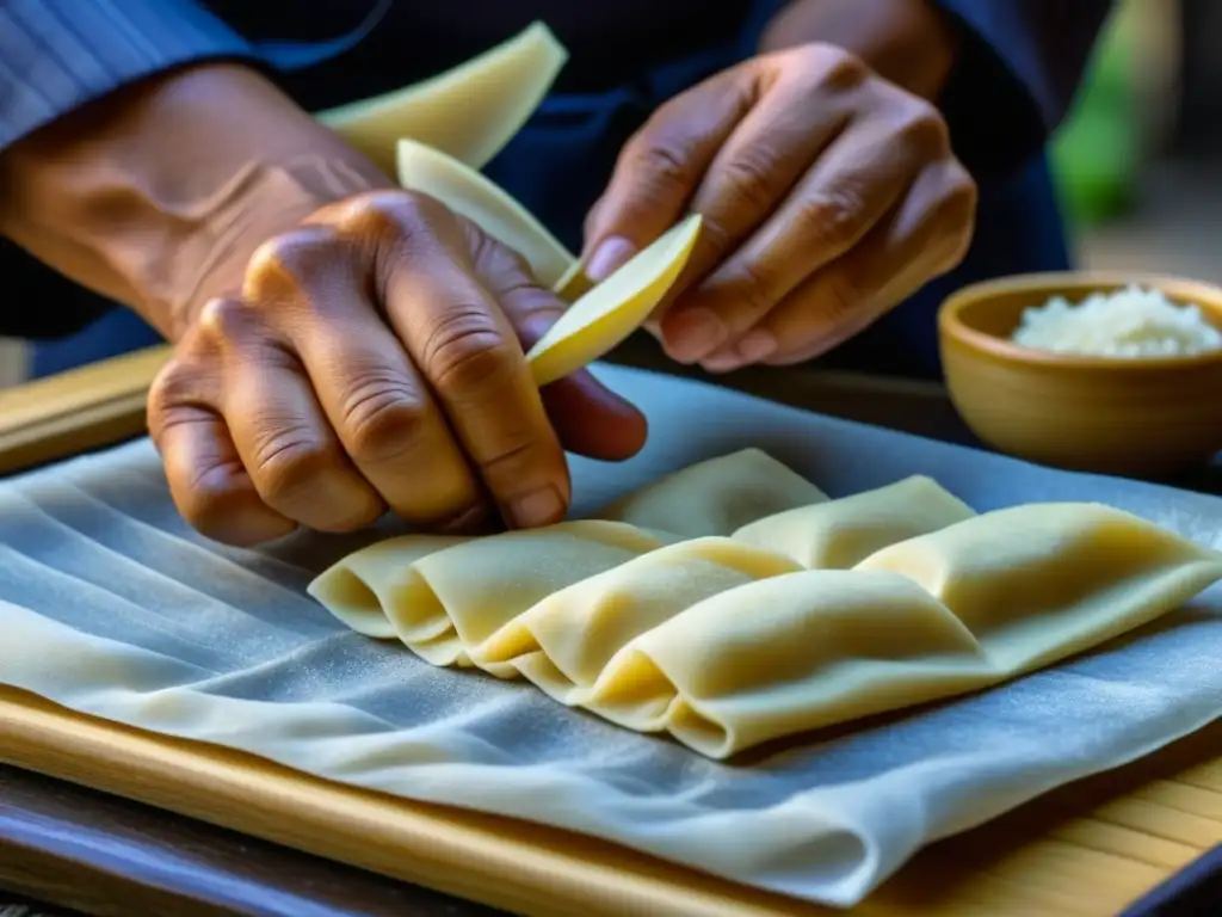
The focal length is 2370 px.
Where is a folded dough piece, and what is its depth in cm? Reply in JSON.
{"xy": [787, 662], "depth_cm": 51.2}
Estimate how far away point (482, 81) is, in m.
0.726
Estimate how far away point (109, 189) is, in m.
0.696
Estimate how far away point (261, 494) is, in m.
0.586
